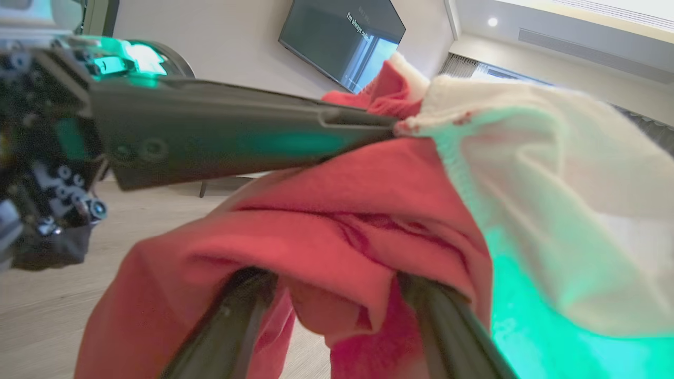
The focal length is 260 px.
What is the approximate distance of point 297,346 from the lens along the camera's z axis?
2.531 ft

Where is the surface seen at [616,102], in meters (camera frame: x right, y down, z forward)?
(2.895, -0.911, 2.576)

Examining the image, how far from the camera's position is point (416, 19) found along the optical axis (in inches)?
99.00

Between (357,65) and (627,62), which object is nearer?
(357,65)

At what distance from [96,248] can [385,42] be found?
2286mm

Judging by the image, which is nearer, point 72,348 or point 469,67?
point 72,348

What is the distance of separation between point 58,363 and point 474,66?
409.9 cm

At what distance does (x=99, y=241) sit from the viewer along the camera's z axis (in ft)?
2.638

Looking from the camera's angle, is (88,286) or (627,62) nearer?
(88,286)

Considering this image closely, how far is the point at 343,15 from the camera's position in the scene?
5.583 ft

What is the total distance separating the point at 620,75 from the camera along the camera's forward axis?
2.605 meters

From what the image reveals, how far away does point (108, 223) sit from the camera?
0.884 meters

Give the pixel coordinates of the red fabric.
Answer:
(337, 231)

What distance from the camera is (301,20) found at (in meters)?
1.492

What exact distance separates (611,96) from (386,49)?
250.1cm

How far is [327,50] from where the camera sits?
68.50 inches

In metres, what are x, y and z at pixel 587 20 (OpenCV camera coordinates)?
(2.363, -1.598, 2.333)

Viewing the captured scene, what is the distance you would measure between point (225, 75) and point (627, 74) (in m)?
3.876
